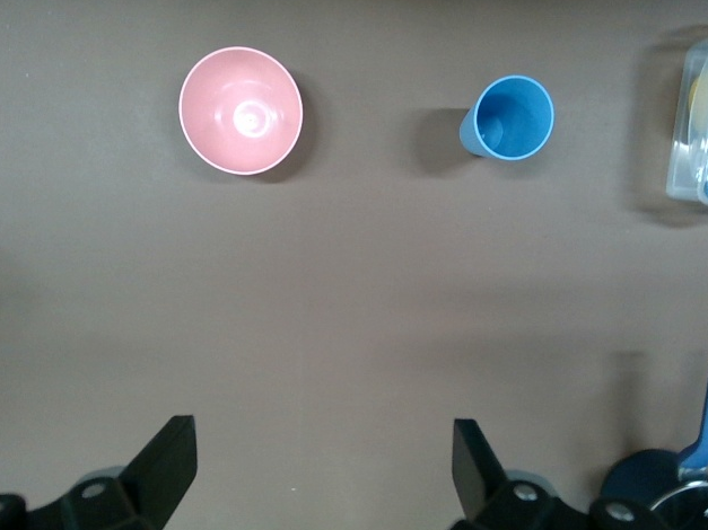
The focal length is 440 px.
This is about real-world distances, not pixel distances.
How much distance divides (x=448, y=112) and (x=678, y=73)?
292 millimetres

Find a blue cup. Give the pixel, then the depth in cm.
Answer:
(509, 117), 51.6 cm

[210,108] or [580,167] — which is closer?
[210,108]

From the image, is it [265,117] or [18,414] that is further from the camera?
[18,414]

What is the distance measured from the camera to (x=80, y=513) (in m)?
0.10

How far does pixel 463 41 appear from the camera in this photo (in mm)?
526

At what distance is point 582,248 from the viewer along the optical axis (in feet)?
1.88

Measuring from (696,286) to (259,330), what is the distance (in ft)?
1.95

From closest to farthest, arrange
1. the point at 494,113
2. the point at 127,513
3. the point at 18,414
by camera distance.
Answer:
the point at 127,513 < the point at 494,113 < the point at 18,414

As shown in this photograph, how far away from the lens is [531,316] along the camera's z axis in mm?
585

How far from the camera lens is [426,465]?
617 mm

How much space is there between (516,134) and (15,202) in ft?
2.02

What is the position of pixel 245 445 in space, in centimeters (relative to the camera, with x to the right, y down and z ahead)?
(-15.0, 25.2, 60.3)

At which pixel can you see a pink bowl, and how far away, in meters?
[241,111], 0.520 meters

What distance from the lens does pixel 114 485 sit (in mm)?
109

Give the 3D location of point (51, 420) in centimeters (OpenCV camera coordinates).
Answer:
(-41.1, 21.1, 58.8)

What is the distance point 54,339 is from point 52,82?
1.056 feet

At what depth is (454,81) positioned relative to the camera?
1.751 ft

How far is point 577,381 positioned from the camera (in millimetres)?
602
